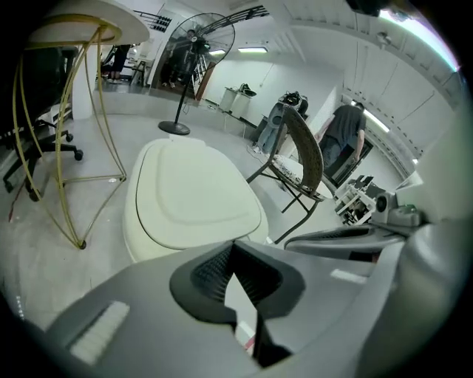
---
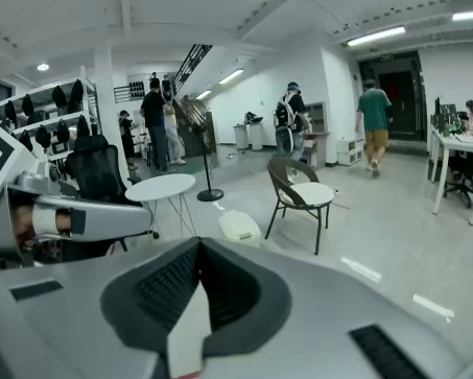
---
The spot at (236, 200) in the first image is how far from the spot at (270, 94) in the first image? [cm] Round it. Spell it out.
three hundred fifty-nine centimetres
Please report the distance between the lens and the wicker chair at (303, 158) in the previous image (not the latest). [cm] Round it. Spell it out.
forty centimetres
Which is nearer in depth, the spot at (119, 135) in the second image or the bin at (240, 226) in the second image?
the bin at (240, 226) in the second image
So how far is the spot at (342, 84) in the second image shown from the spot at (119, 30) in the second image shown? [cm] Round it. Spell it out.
four hundred thirty-eight centimetres
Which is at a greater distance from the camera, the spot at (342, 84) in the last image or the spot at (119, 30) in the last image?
the spot at (342, 84) in the last image
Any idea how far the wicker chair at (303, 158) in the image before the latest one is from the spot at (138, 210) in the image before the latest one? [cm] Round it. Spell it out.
fifty-one centimetres
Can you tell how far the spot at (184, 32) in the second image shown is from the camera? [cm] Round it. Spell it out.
one hundred sixty-nine centimetres
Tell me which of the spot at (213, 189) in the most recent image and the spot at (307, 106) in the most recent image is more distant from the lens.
the spot at (307, 106) in the most recent image
